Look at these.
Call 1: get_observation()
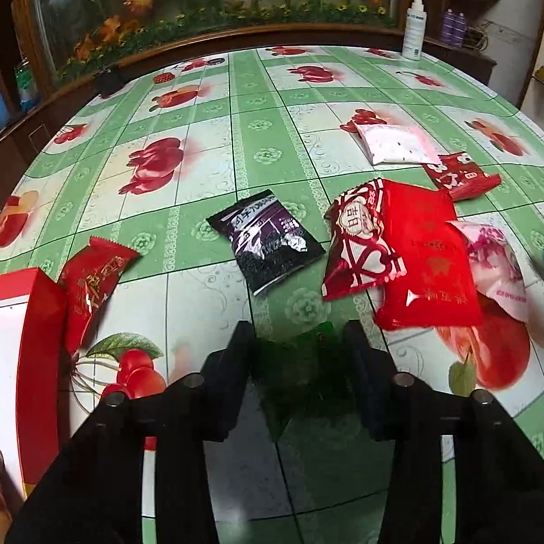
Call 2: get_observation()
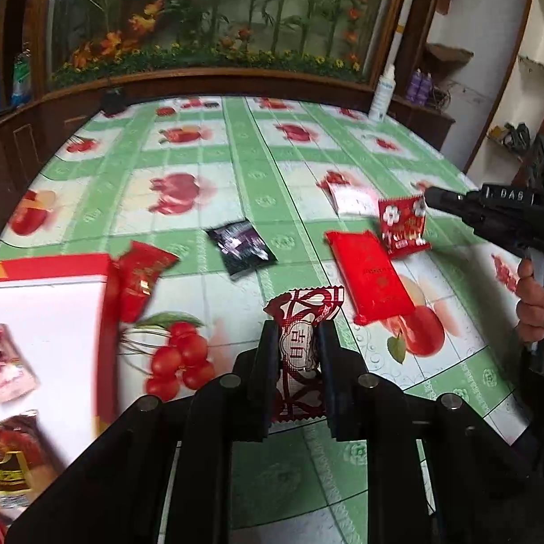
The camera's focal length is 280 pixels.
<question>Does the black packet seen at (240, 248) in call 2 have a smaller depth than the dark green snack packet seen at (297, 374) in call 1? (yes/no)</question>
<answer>no</answer>
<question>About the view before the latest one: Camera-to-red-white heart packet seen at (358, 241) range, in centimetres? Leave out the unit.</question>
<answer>13.0</answer>
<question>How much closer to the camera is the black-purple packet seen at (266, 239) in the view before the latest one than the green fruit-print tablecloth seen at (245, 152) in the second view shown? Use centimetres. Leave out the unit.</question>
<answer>24.0</answer>
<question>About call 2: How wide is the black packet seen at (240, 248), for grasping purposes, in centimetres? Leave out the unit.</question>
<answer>3.9</answer>
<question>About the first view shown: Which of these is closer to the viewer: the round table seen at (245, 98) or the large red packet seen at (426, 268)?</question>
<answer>large red packet</answer>
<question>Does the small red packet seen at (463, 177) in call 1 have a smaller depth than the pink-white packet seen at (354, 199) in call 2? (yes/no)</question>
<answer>yes</answer>
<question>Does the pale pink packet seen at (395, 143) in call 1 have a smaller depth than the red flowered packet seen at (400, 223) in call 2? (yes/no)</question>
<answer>yes</answer>
